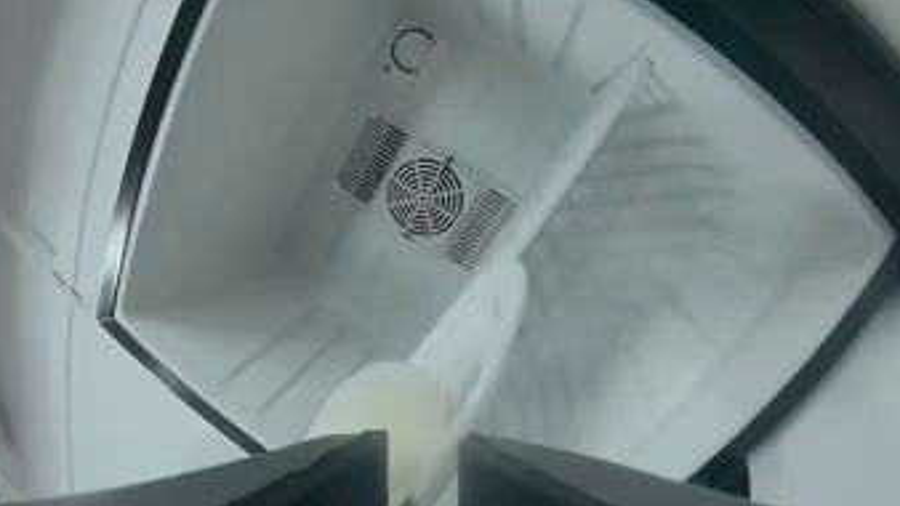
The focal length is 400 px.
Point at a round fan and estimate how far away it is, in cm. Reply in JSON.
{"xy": [422, 195], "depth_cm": 41.0}
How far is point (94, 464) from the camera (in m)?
1.583
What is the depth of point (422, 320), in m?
0.453
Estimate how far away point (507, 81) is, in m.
0.374
